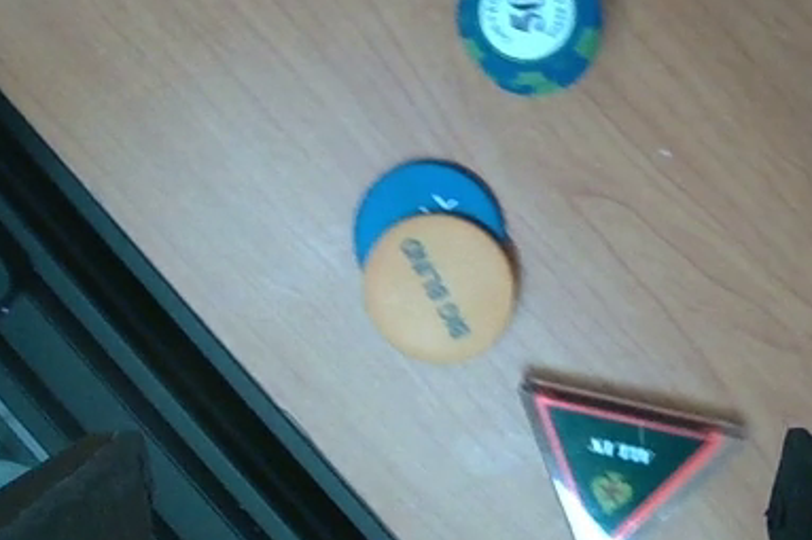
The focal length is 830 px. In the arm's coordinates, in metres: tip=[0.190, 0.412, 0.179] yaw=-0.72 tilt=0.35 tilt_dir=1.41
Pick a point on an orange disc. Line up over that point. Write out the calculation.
Orange disc: at (437, 272)
Going straight down, the gripper lands at: (564, 209)
Error right in the picture ~ -0.038 m
Error up in the picture ~ -0.020 m
Picture right, in the arm's axes = (cos(yaw), sin(yaw)) = (cos(-0.72), sin(-0.72)) = (0.752, -0.659)
Picture up, in the arm's axes = (-sin(yaw), cos(yaw)) = (0.659, 0.752)
Move = error right * picture right + error up * picture up = -0.038 * (0.752, -0.659) + (-0.020) * (0.659, 0.752) = (-0.042, 0.010) m
Target = tip + move = (0.190, 0.412) + (-0.042, 0.010) = (0.148, 0.422) m
Length of the move = sqrt((-0.042)**2 + 0.010**2) = 0.043 m
Lined up before the move (within 0.02 m)? 0.043 >= 0.02, so no
